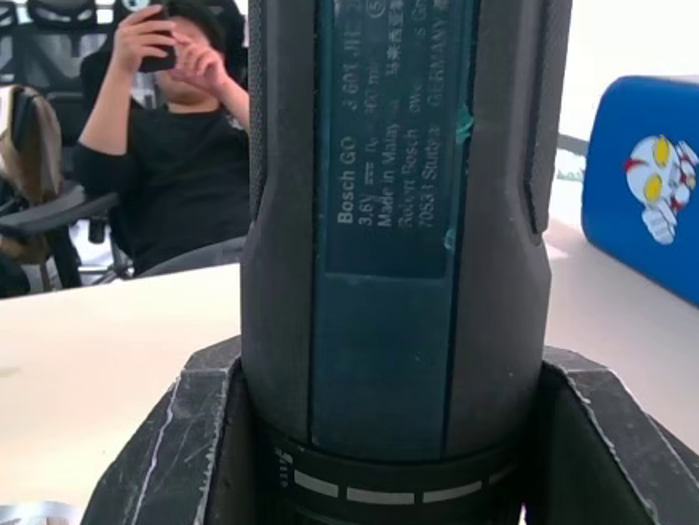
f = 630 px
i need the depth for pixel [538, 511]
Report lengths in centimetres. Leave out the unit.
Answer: 7.7
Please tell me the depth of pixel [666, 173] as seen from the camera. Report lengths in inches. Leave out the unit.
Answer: 23.5
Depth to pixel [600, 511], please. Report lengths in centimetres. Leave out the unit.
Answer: 6.3
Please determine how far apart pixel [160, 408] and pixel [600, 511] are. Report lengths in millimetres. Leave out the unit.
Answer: 48
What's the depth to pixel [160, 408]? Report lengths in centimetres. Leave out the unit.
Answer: 7.0
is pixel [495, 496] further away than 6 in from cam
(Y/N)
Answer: N
